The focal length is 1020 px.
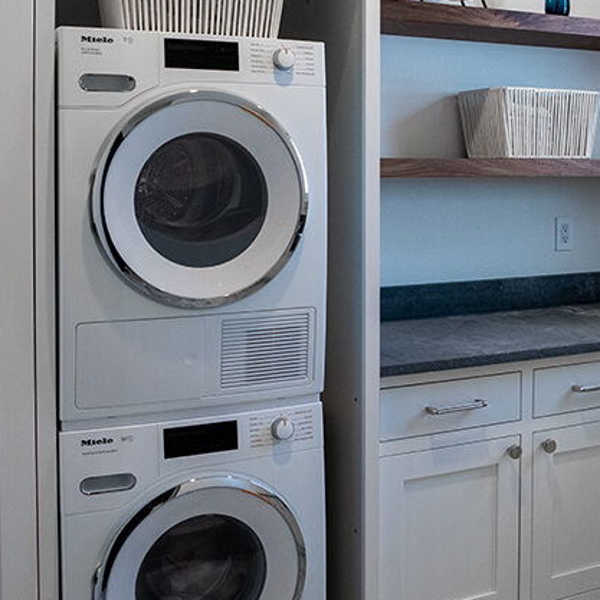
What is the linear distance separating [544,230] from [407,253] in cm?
52

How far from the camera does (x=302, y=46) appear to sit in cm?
207

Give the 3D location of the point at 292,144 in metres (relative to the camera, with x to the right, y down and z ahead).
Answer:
(-0.01, -0.31, 2.06)

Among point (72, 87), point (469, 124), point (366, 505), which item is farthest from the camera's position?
point (469, 124)

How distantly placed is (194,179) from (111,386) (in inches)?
17.1

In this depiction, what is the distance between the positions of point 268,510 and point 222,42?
95 cm

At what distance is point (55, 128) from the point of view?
6.39 feet

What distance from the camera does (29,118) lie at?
75.9 inches

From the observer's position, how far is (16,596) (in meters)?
2.00

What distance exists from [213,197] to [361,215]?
353 mm

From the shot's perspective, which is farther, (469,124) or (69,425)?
(469,124)

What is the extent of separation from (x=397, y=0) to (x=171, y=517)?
1.41 metres

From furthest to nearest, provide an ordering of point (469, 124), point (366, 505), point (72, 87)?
1. point (469, 124)
2. point (366, 505)
3. point (72, 87)

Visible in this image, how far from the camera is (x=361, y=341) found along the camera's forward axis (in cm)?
227

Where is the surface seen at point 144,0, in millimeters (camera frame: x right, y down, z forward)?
(-299, -580, 2035)

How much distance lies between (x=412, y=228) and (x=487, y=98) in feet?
1.42

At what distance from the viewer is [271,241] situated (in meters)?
2.09

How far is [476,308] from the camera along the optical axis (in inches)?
122

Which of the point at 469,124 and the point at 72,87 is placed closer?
the point at 72,87

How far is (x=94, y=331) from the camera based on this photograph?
1.98 m

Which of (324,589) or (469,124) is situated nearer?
(324,589)

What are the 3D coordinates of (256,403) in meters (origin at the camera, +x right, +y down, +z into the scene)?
(-0.09, 0.21, 2.14)

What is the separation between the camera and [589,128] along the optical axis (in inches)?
117
